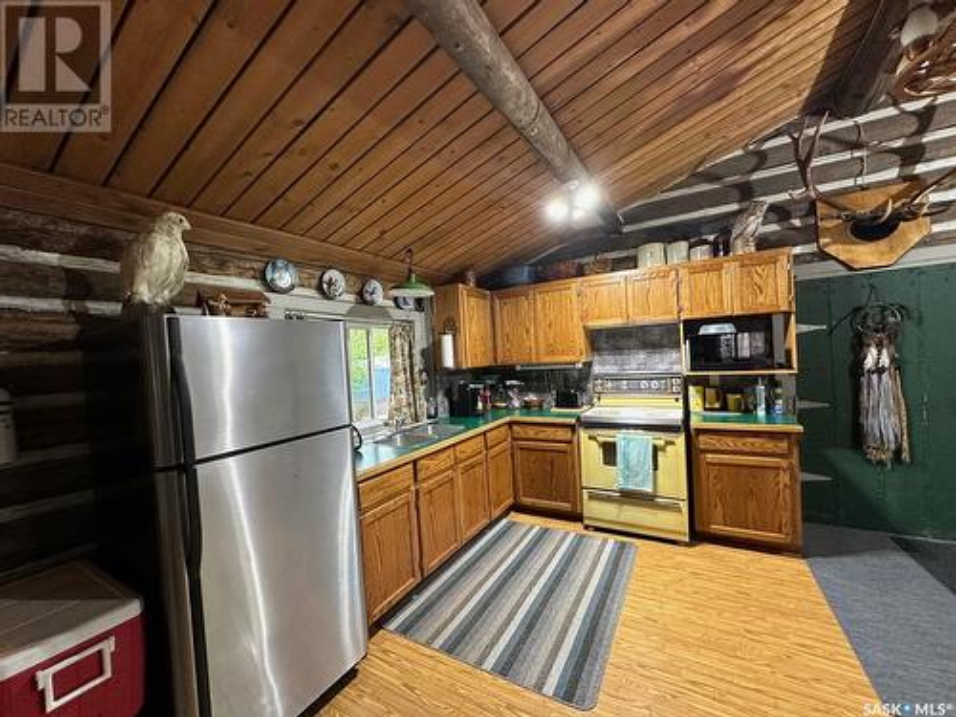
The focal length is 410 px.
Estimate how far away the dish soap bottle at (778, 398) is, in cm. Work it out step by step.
Edges: (778, 385), (778, 415)
Actual span ≈ 24.8 cm
Span in the image = 415 − 385 = 30 px
Distance from the camera = focal length × actual span / span in the image = 410 × 24.8 / 30 = 338.9 cm
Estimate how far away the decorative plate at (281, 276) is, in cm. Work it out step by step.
Edges: (263, 276), (299, 276)
Actual span ≈ 23.4 cm
Span in the image = 299 − 263 = 36 px
Distance from the camera = focal length × actual span / span in the image = 410 × 23.4 / 36 = 266.5 cm
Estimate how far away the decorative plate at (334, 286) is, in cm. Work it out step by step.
Edges: (332, 268), (332, 299)
Actual span ≈ 23.6 cm
Span in the image = 299 − 268 = 31 px
Distance from the camera = focal length × actual span / span in the image = 410 × 23.6 / 31 = 312.1 cm
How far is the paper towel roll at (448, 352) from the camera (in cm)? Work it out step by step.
Edges: (446, 332), (448, 369)
Actual span ≈ 36.2 cm
Span in the image = √((448 − 446)² + (369 − 332)²) = 37 px
Distance from the camera = focal length × actual span / span in the image = 410 × 36.2 / 37 = 401.1 cm
